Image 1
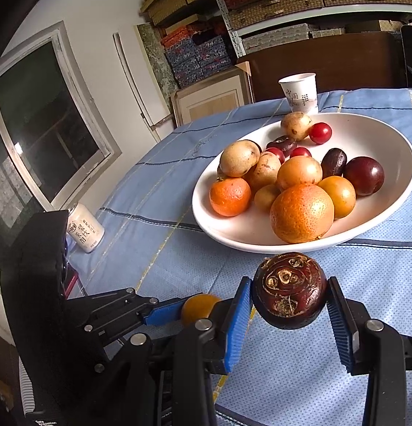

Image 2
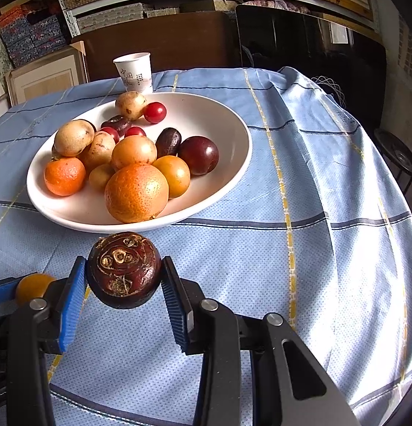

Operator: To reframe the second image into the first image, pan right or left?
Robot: Left
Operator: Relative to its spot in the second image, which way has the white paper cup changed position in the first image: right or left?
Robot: Right
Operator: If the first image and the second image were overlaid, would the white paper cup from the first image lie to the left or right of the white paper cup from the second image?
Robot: Right
